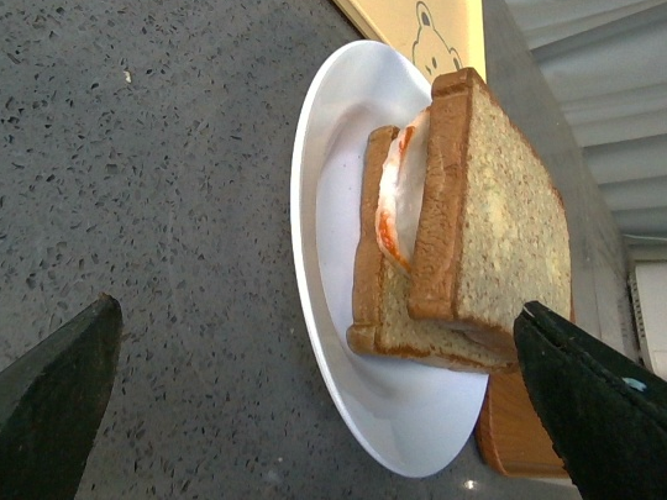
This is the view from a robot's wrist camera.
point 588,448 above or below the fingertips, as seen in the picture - below
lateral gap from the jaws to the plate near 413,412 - 5.6 cm right
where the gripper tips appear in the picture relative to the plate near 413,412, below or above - above
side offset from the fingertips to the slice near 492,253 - 8.6 cm right
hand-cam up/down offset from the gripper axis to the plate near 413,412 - 12.2 cm down
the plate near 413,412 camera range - 22.3 cm
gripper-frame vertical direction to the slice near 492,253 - down
